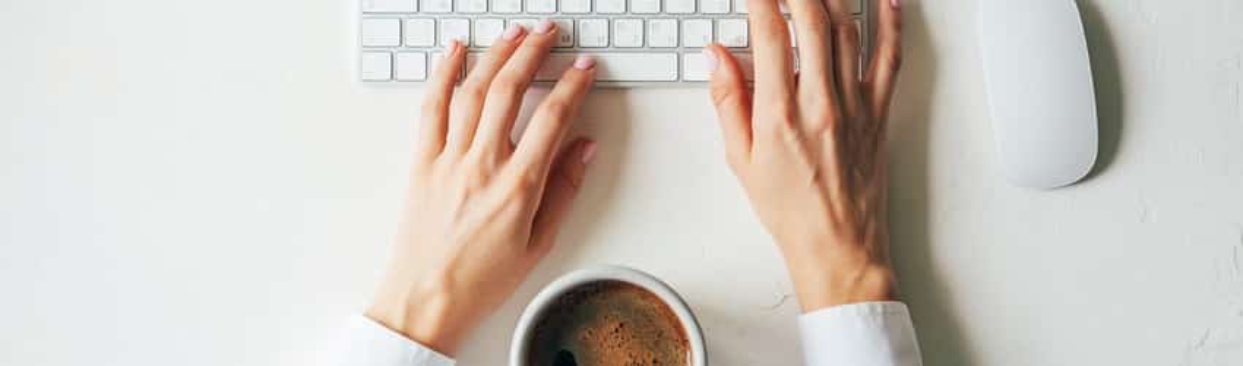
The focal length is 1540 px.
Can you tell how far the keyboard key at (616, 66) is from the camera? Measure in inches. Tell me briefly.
In this image, the depth of the keyboard key at (616, 66) is roughly 35.8 inches.
